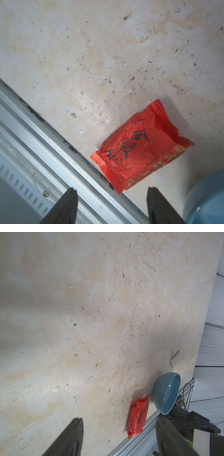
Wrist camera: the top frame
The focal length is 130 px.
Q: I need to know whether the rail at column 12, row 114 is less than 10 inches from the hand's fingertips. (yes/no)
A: Yes.
